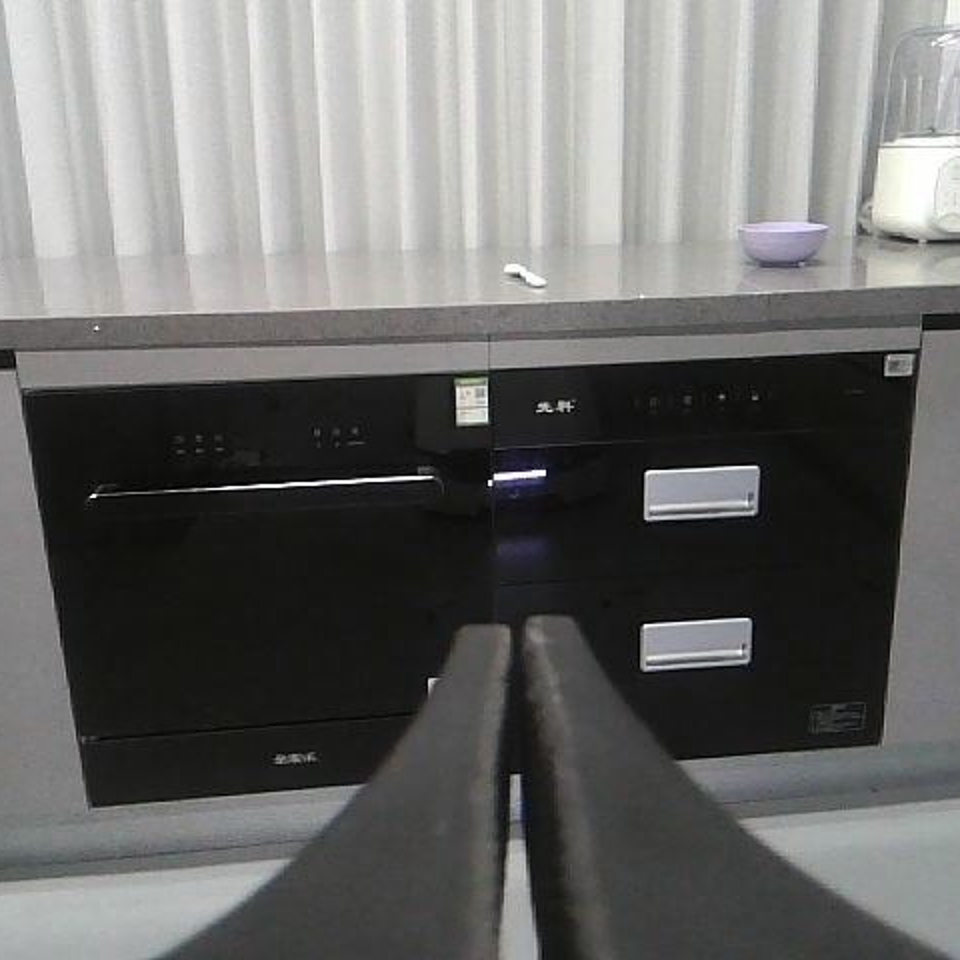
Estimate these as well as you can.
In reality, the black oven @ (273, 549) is 0.6 m wide.
